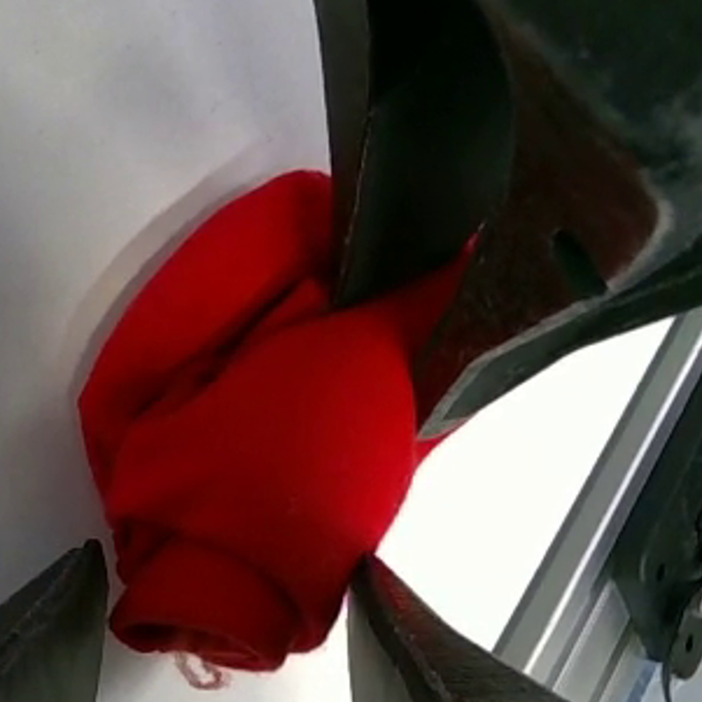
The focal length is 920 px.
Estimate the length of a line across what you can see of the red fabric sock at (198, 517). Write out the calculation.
True span ≈ 6.9 cm
Opposite edges: (126, 643), (328, 294)
Apparent span = √((328 - 126)² + (643 - 294)²) = 403 px
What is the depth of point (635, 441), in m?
0.284
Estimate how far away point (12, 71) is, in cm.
13.5
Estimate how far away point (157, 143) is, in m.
0.154
